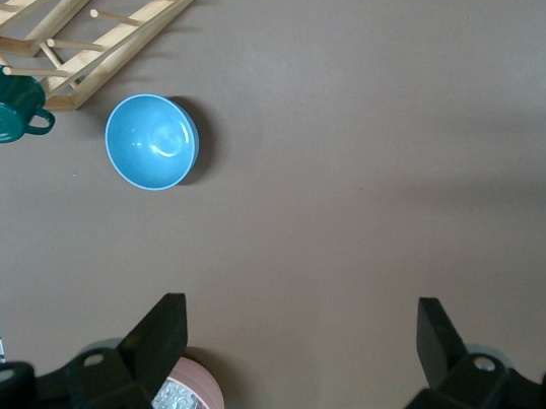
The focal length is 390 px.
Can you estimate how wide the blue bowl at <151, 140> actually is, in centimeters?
About 13.2 centimeters.
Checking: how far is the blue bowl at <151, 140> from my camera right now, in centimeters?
The camera is 58.5 centimeters from the blue bowl at <151, 140>.
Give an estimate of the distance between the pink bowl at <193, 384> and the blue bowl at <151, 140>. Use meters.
Estimated: 0.368 meters.
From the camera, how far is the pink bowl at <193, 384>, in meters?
I'd say 0.581 meters.
